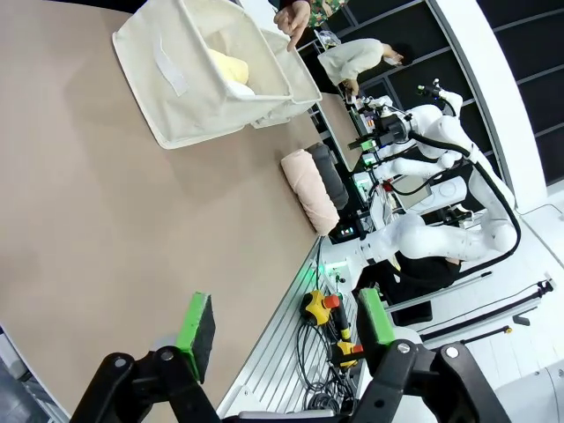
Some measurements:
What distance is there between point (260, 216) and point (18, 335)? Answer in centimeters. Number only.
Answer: 46.4
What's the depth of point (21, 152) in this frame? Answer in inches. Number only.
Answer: 9.2
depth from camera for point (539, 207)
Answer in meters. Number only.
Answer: 3.779
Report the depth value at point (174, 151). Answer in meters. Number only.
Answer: 0.449
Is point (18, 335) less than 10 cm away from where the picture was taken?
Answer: No
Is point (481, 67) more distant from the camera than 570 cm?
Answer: No
